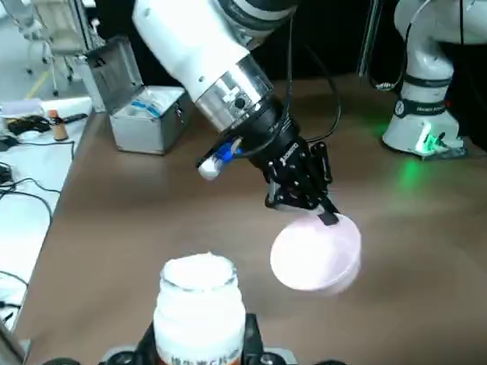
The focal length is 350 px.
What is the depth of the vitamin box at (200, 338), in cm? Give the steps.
Actual size ≈ 3.1 cm
Opposite edges: (154, 338), (243, 338)
Apparent size = 243 - 154 = 89 px
Distance = focal length · actual size / apparent size = 350 · 3.1 / 89 = 12.2 cm
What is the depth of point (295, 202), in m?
0.457
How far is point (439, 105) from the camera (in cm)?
91.9
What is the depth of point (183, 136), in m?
1.124
